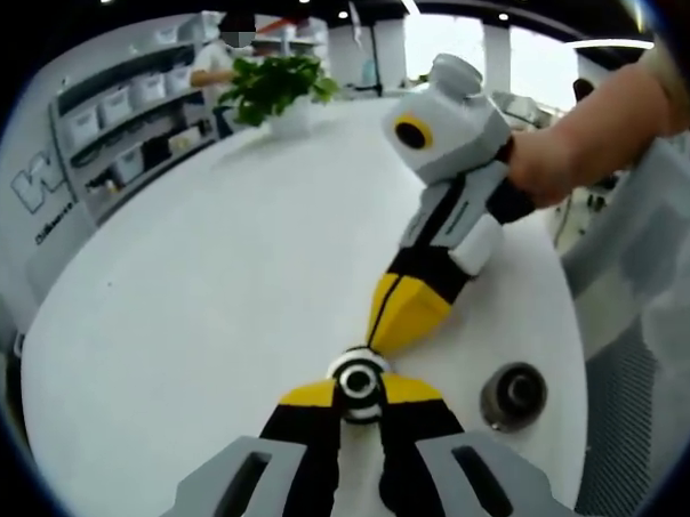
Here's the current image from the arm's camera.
Please compute the straight-line distance between the wheel at (360, 382) and the surface at (290, 347). Use a full sentence.
A straight line from the wheel at (360, 382) to the surface at (290, 347) would be 6 centimeters long.
What distance separates the wheel at (360, 382) from the camera? Use a full sentence.
In camera coordinates, the wheel at (360, 382) has a depth of 12 centimeters.
Looking at this photo, is the surface at (523, 339) or the surface at (475, 284) farther from where the picture was taken? Use a full sentence.
Between the surface at (523, 339) and the surface at (475, 284), the greater distance from the camera belongs to the surface at (475, 284).
how much further is the surface at (288, 91) than the surface at (290, 347) from the cam
Use a full sentence.
Taking the surface at (290, 347) as the reference, the surface at (288, 91) is farther away by 38 centimeters.
At what distance from the camera does the surface at (265, 295) appear? Use a full sentence.
The surface at (265, 295) lies at roughly 20 centimeters from the camera.
How far is the surface at (287, 211) from where the picture was taken? Use a full sentence.
Along the camera's viewing axis, the surface at (287, 211) is 30 centimeters out.
